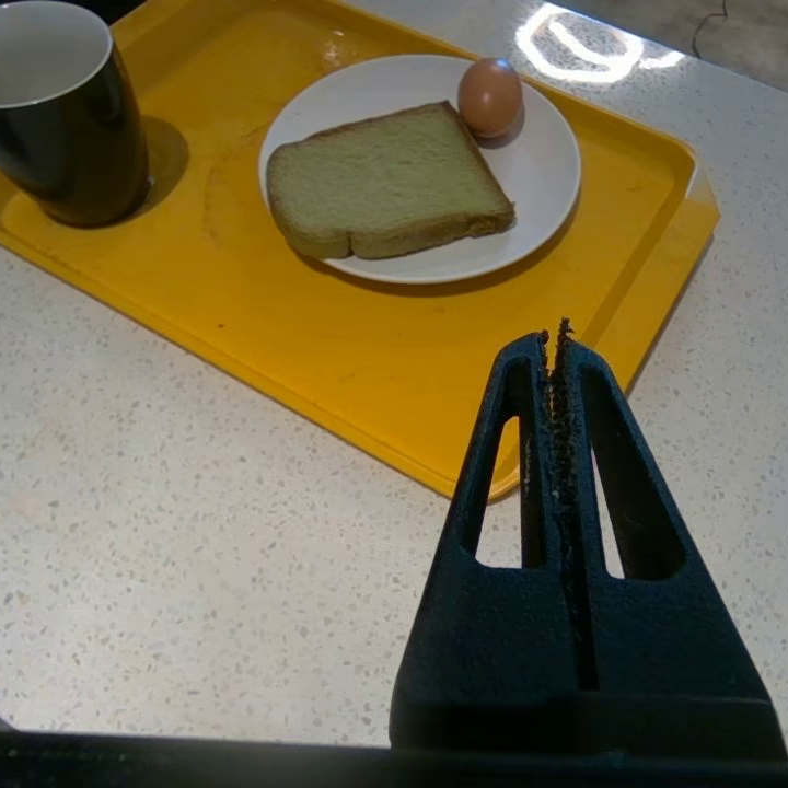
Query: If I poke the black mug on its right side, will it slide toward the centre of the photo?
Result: No.
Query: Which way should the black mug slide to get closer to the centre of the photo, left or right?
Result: Right.
